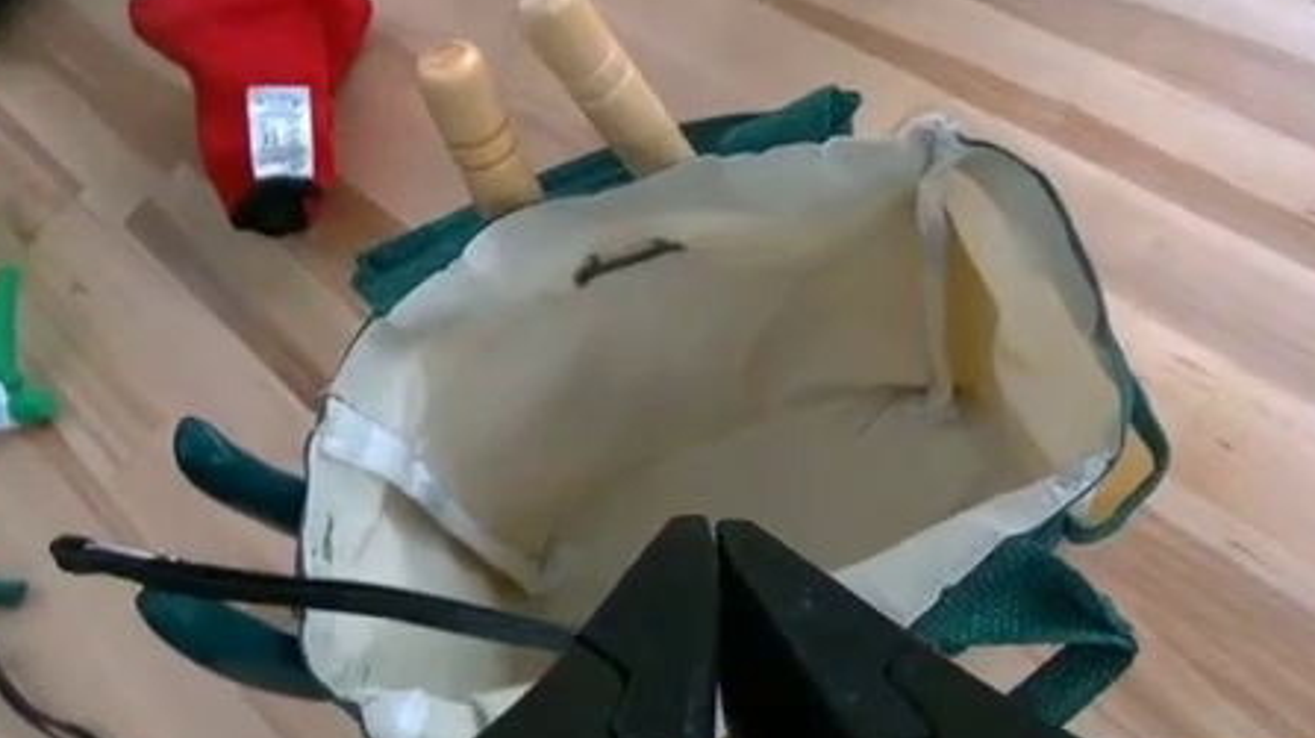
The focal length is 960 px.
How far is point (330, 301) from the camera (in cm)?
43.0
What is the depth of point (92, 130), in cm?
51.8
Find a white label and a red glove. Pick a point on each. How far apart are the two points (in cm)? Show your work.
White label: at (275, 104), depth ≈ 40.6 cm
Red glove: at (260, 30), depth ≈ 42.7 cm
Difference across the image ≈ 4.2 cm
Depth difference = 42.7 - 40.6 = 2.1 cm
Distance = √(difference across the image² + depth difference²) = √(4.2² + 2.1²) = 4.7 cm
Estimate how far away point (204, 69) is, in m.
0.419
